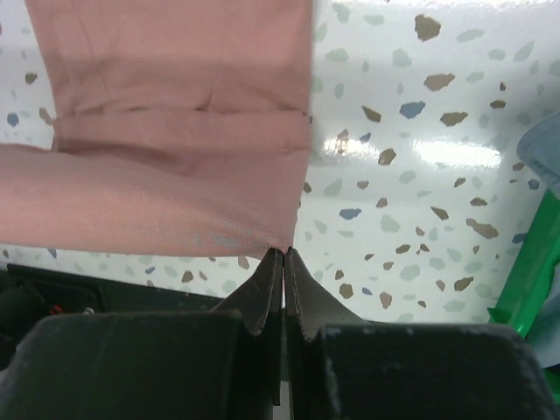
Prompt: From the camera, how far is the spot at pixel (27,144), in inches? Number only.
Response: 13.7

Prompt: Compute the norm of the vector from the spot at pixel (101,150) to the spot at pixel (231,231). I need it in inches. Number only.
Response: 9.4

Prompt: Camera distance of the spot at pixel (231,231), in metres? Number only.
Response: 0.145

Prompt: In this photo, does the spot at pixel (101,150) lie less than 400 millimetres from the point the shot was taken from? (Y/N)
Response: Y.

